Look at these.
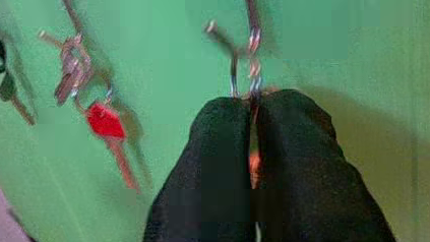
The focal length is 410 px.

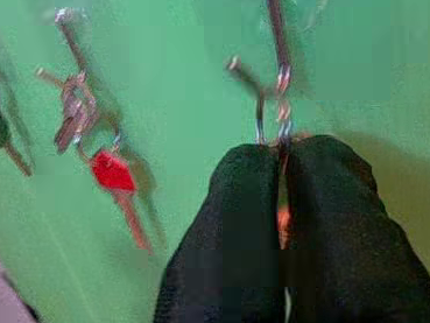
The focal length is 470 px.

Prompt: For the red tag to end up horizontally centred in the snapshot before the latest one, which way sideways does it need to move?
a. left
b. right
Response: b. right

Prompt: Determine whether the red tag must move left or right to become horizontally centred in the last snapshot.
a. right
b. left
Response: a. right

